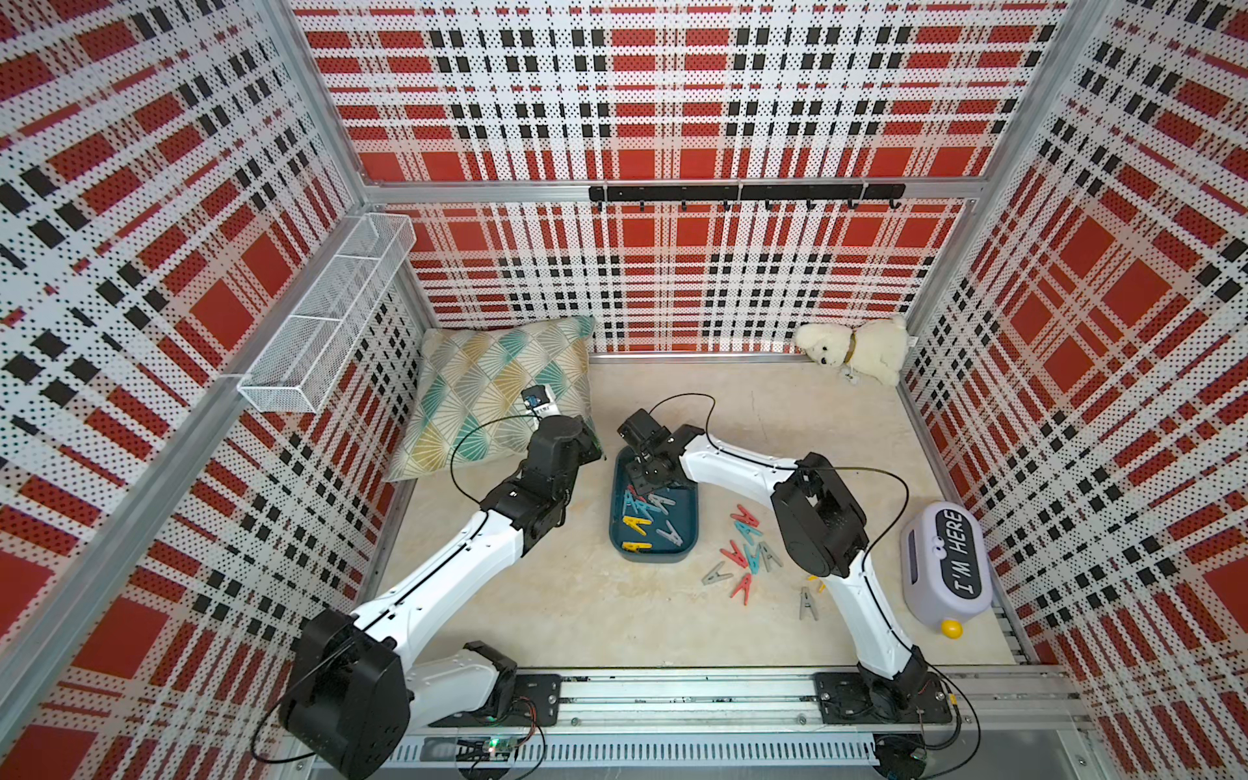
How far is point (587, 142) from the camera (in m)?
0.863
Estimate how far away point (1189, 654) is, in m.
0.600
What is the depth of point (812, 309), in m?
1.193
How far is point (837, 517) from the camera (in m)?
0.586
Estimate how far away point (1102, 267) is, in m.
0.709
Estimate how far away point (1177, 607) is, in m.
0.610
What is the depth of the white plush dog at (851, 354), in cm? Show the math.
Actual span ≈ 14.3 cm
Opposite edges: (851, 325), (851, 383)
Span in the image = 383 - 325 = 58 px
Focal length ≈ 480 px
Distance = focal length · actual span / span in the image = 480 · 14.3 / 58 = 118.3 cm
